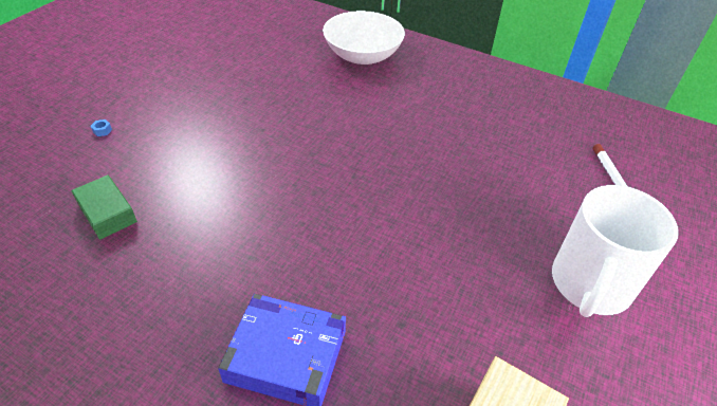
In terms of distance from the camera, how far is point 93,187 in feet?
1.86

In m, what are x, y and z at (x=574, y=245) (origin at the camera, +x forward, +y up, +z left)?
(0.486, -0.039, -0.198)

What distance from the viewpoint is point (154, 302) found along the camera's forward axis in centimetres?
50.3

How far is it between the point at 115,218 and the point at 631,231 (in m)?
0.51

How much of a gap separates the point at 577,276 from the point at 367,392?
219mm

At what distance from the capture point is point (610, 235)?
21.06 inches

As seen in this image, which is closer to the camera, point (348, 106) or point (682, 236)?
point (682, 236)

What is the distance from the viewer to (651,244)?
496 millimetres

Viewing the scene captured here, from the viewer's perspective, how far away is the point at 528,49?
2.60 metres

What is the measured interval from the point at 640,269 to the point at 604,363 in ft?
0.30

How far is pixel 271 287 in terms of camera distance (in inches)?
20.40

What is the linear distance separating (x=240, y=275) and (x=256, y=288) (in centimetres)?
2.2

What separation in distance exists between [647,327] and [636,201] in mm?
119

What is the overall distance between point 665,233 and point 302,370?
339 mm

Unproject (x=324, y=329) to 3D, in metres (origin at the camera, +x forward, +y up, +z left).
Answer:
(0.458, -0.107, 0.029)

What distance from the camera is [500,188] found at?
0.62 m

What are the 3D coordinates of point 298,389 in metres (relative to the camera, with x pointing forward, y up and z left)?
(0.422, -0.145, 0.047)

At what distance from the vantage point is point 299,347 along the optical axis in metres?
0.45

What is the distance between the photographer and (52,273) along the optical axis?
20.53 inches
